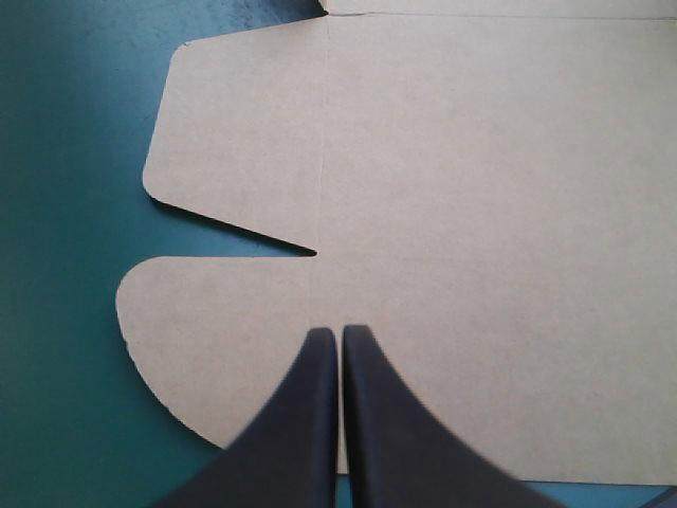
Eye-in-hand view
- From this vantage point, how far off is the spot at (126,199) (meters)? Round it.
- Roughly 0.29 meters from the viewpoint.
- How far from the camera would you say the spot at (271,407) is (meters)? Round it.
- Its depth is about 0.08 meters.
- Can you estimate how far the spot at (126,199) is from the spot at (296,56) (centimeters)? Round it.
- The distance is about 14 centimeters.
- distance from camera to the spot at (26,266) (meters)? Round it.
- Looks like 0.27 meters.
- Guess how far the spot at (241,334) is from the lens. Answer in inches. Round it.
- I'd say 10 inches.
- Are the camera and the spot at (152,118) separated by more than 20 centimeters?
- yes
